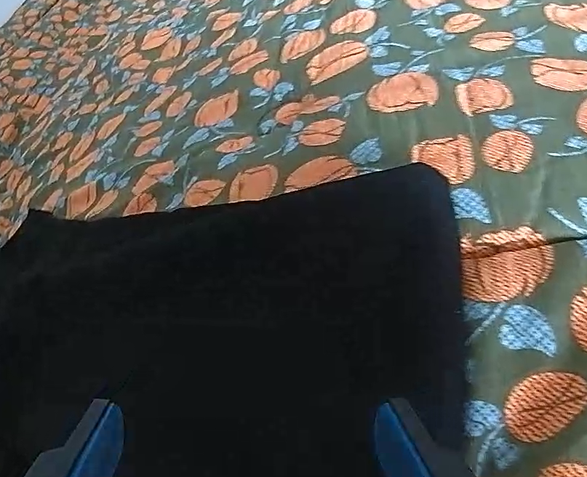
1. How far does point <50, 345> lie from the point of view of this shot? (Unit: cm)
25.8 centimetres
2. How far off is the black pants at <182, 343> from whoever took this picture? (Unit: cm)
20.3 centimetres
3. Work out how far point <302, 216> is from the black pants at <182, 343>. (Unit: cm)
8.4 centimetres
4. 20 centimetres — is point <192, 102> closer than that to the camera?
no
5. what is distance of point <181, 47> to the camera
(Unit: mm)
554 millimetres
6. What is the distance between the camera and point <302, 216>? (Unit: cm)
21.9 centimetres
